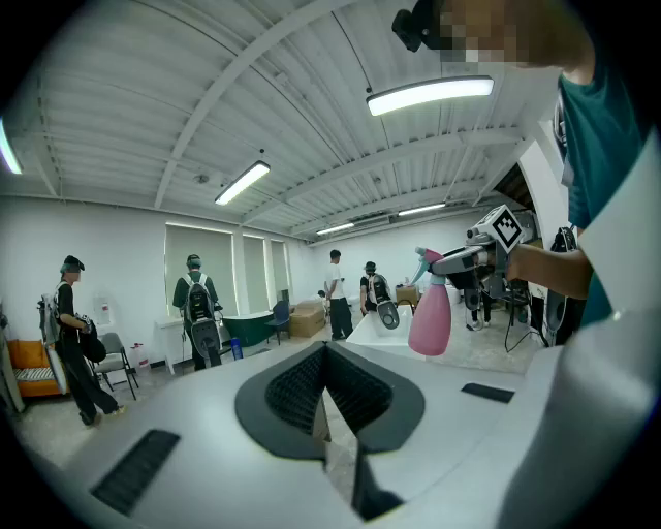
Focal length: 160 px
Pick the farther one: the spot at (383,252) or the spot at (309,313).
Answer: the spot at (383,252)
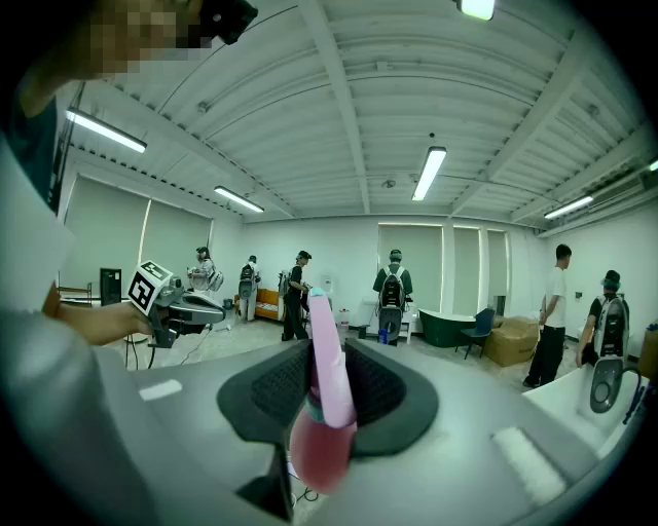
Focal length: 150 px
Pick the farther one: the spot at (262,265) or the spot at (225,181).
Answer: the spot at (262,265)
